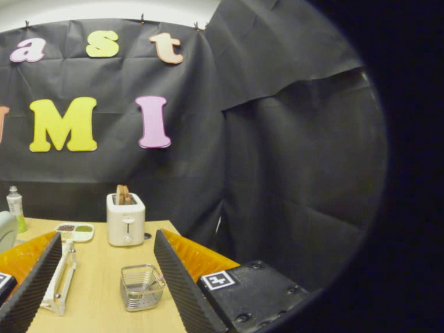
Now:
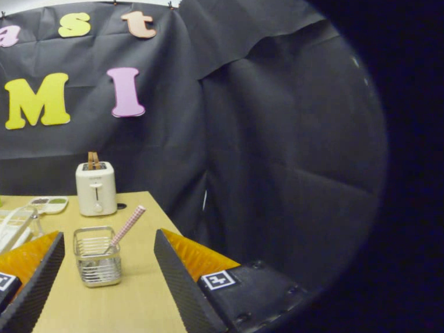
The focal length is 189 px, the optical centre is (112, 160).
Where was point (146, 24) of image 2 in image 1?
[174, 48]
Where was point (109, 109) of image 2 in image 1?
[136, 139]
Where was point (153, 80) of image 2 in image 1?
[179, 109]
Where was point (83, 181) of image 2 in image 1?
[116, 216]
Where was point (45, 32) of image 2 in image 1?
[72, 49]
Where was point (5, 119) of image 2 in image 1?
[29, 140]
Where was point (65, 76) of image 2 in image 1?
[93, 101]
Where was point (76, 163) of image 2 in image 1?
[102, 191]
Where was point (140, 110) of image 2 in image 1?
[167, 142]
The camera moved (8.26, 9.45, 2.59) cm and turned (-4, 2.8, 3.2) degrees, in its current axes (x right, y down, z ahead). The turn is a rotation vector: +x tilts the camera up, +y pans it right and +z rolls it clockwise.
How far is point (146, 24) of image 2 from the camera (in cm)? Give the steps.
Same point in image 1: (174, 48)
Lens distortion: too large to triangulate
Depth by eye ≈ 86.1 cm
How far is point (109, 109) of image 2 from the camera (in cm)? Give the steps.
Same point in image 1: (136, 139)
Lens distortion: too large to triangulate
Depth by eye ≈ 90.3 cm
